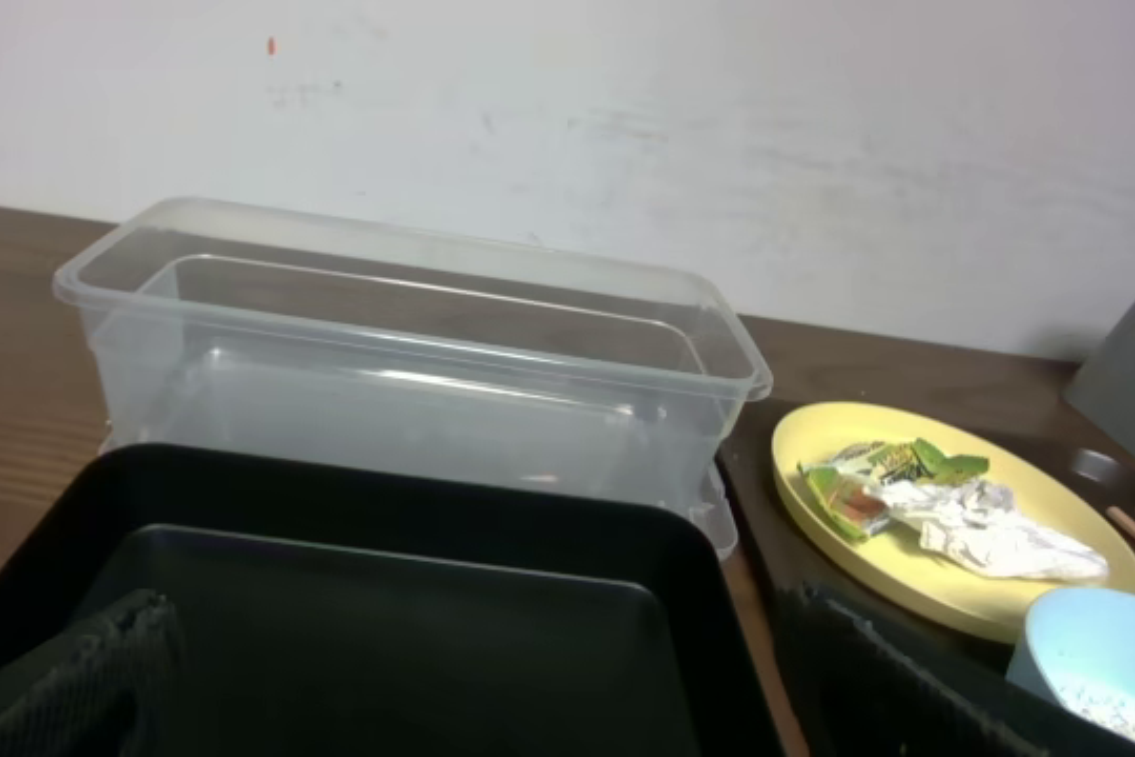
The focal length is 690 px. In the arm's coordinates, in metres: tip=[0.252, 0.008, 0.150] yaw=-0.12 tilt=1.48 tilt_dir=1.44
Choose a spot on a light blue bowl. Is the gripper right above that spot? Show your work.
Light blue bowl: pixel (1081, 633)
Spot straight below the gripper: below the image
Error right in the image ~ 0.282 m
Error up in the image ~ 0.128 m
Image right, in the arm's axes = (cos(yaw), sin(yaw)) = (cos(-0.12), sin(-0.12)) = (0.993, -0.120)
Image up, in the arm's axes = (-sin(yaw), cos(yaw)) = (0.120, 0.993)
Move = error right * image right + error up * image up = 0.282 * (0.993, -0.120) + 0.128 * (0.120, 0.993) = (0.295, 0.093) m
Target = tip + move = (0.252, 0.008) + (0.295, 0.093) = (0.547, 0.101) m
Distance to move = sqrt(0.295**2 + 0.093**2) = 0.309 m
Lined up (within 0.02 m)? 0.309 >= 0.02, so no
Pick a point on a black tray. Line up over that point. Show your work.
Black tray: pixel (427, 617)
Spot straight below the gripper: below the image
Error right in the image ~ 0.007 m
Error up in the image ~ 0.134 m
Image right, in the arm's axes = (cos(yaw), sin(yaw)) = (cos(-0.12), sin(-0.12)) = (0.993, -0.120)
Image up, in the arm's axes = (-sin(yaw), cos(yaw)) = (0.120, 0.993)
Move = error right * image right + error up * image up = 0.007 * (0.993, -0.120) + 0.134 * (0.120, 0.993) = (0.023, 0.132) m
Target = tip + move = (0.252, 0.008) + (0.023, 0.132) = (0.275, 0.140) m
Distance to move = sqrt(0.023**2 + 0.132**2) = 0.134 m
Lined up before moving (within 0.02 m)? 0.134 >= 0.02, so no
